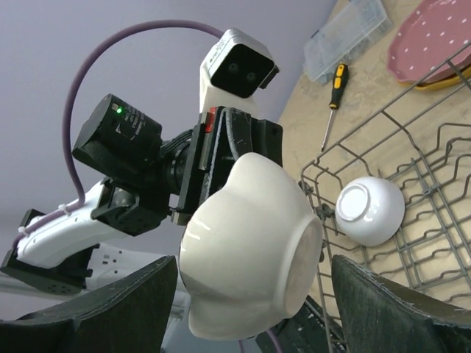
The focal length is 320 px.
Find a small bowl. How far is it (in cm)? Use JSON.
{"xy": [371, 200], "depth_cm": 46.4}
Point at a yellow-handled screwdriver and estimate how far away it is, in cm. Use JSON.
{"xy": [341, 77], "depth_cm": 67.6}
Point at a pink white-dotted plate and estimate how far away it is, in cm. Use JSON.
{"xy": [444, 23], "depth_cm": 50.6}
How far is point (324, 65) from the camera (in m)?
0.725
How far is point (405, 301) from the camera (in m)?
0.083
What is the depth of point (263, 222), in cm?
13.8
